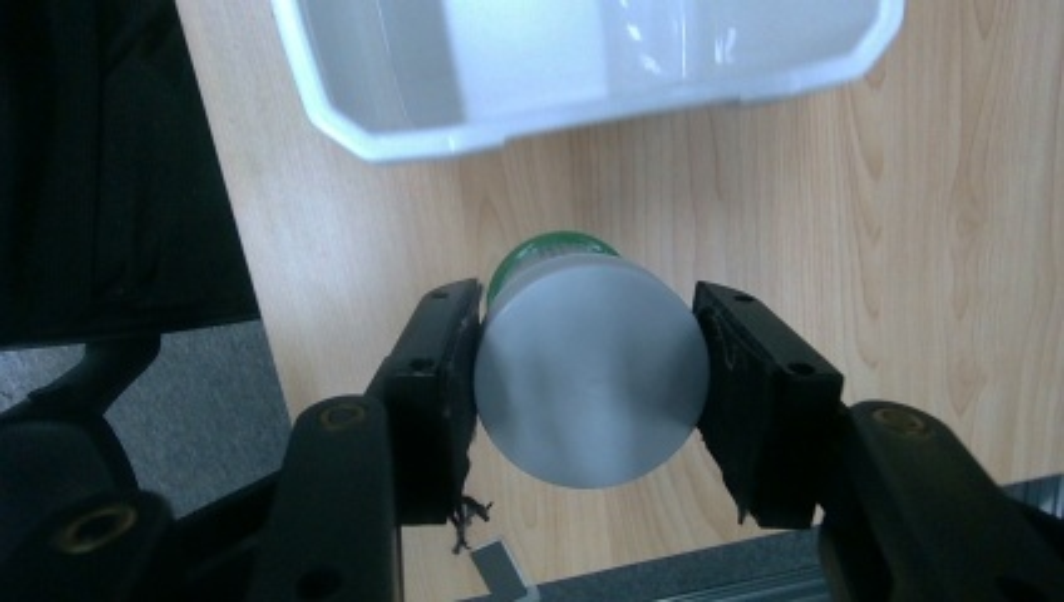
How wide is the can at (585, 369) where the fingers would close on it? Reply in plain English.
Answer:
My estimate is 3.8 centimetres.
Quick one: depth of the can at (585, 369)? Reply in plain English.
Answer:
Somewhere near 8.9 centimetres.
